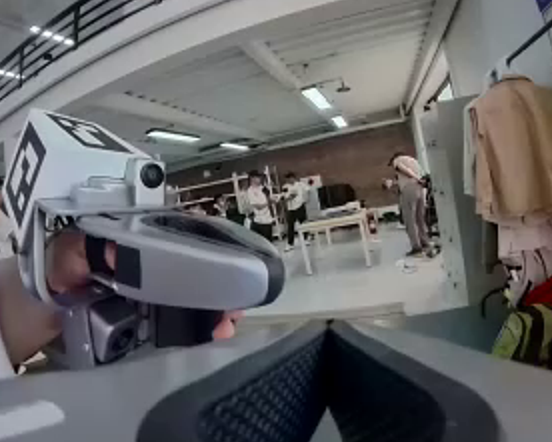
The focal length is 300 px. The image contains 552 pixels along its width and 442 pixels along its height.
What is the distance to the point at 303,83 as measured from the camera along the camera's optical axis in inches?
159.58

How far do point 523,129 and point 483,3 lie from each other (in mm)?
1144

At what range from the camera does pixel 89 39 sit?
291.3 cm

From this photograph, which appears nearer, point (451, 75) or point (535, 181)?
point (535, 181)

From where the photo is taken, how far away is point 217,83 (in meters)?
3.725

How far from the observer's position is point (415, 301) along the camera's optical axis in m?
2.873

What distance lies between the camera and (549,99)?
1044 millimetres

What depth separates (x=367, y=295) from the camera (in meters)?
3.389

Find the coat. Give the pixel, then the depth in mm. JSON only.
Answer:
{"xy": [523, 157], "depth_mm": 1176}

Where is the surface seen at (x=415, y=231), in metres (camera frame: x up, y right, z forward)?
(-0.176, 1.907, 3.910)

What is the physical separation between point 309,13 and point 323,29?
0.842m

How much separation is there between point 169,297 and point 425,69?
4.478 m

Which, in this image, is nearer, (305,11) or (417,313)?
(305,11)

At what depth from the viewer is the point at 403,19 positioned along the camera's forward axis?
2.495 meters

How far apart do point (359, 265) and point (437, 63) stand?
319.3 cm

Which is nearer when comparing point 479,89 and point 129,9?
point 479,89

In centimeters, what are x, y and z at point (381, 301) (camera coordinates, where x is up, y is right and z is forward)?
(-88.4, 109.6, 310.3)

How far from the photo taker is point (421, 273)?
3617mm
